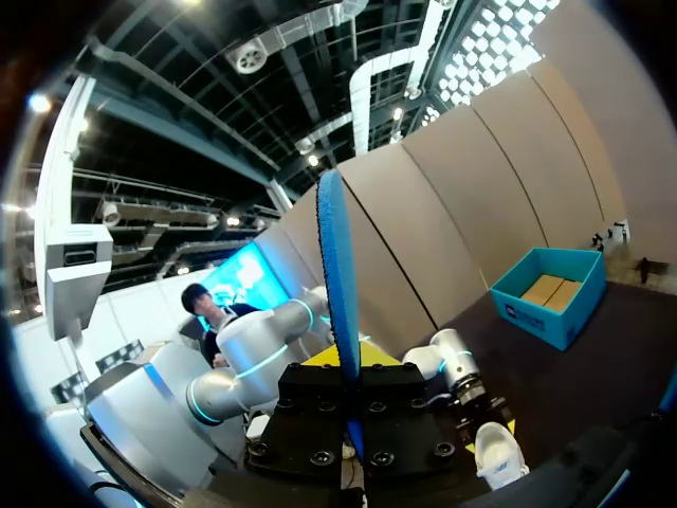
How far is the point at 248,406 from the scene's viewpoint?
33.2cm

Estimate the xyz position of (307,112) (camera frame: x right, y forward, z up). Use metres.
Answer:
(-1.129, 4.540, 3.636)

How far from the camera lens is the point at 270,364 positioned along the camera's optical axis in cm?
34.7

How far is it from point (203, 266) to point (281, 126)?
4.439 metres

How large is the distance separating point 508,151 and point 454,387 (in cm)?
199.2

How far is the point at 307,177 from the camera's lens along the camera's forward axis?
7.005 m

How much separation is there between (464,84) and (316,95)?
3665mm

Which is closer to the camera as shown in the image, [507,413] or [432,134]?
[507,413]

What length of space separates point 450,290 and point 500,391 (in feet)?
4.645

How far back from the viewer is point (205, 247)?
5171 mm

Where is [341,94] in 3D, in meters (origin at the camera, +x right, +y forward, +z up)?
(-0.299, 4.426, 4.118)

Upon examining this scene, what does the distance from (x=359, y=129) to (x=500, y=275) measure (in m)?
5.391

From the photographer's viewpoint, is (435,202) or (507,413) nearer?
(507,413)

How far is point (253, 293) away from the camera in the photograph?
188.5 centimetres

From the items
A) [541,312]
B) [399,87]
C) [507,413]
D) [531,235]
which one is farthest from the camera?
[399,87]

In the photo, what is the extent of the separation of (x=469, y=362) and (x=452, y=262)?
1.481 metres

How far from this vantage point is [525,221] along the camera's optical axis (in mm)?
1575

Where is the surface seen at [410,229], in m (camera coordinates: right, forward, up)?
(0.464, 1.739, 0.251)

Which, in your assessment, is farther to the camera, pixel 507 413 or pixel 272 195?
pixel 272 195

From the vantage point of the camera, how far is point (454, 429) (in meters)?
0.417

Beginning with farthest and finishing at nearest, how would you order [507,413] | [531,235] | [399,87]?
[399,87], [531,235], [507,413]

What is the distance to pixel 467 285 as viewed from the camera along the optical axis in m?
1.847

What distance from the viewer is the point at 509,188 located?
1.565 meters
